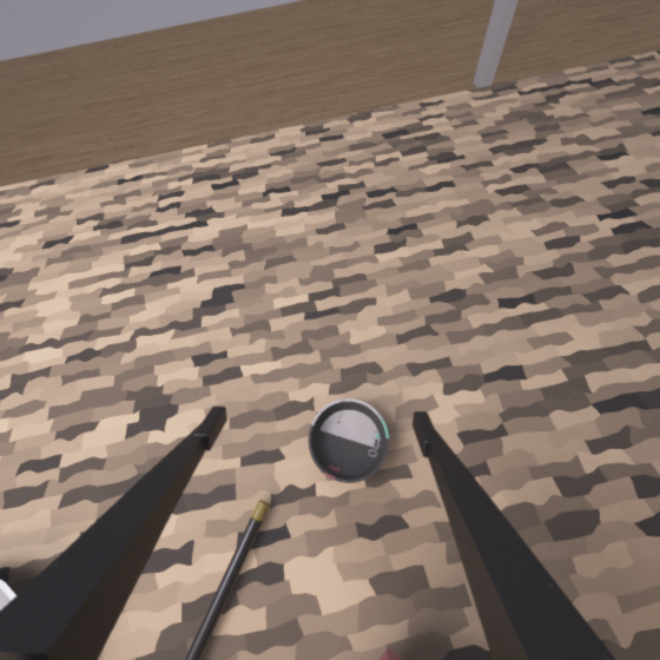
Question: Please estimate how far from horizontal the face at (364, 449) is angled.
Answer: 0°.

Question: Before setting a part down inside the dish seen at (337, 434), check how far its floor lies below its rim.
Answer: 1.3 centimetres.

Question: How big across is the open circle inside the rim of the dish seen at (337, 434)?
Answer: 5.5 centimetres.

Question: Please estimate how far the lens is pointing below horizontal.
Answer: 61°.

